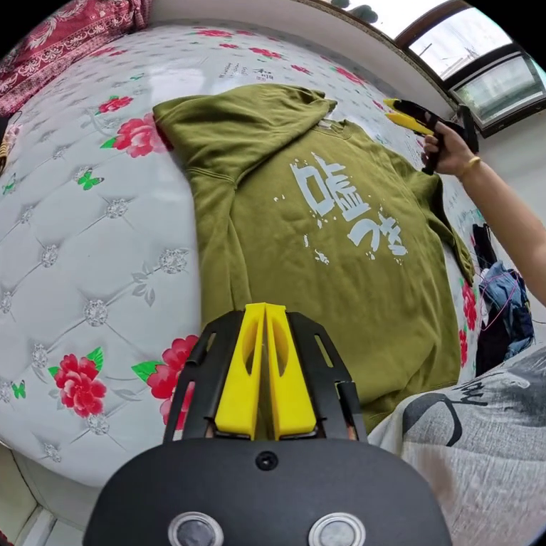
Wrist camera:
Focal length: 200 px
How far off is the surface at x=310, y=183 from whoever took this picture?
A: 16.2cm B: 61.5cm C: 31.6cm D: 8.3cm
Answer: C: 31.6cm
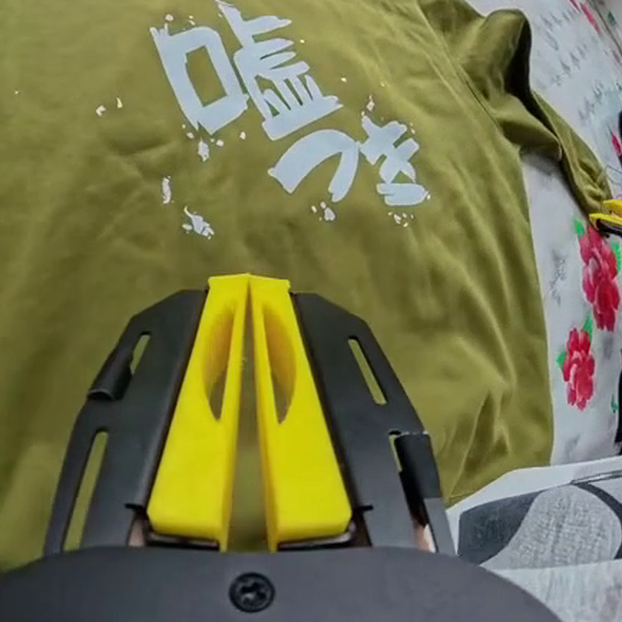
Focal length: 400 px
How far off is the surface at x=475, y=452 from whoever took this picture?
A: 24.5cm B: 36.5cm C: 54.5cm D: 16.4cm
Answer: B: 36.5cm
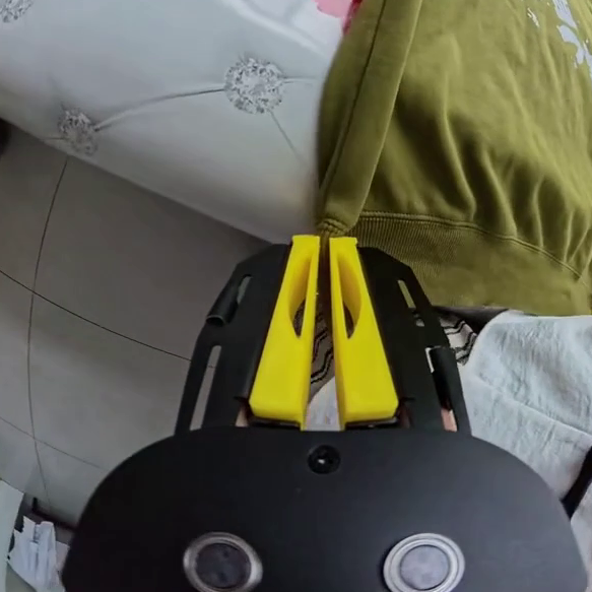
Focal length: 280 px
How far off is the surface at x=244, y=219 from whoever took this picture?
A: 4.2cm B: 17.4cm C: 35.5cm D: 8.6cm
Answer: B: 17.4cm
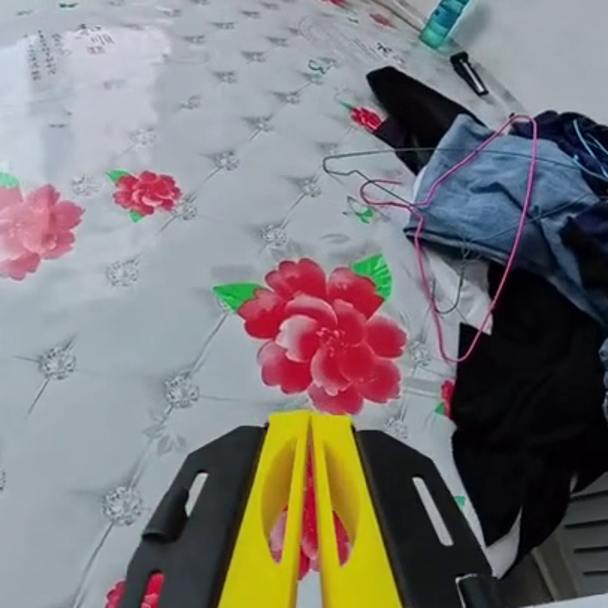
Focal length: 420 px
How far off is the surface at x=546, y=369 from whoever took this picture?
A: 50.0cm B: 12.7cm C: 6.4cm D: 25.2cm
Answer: A: 50.0cm
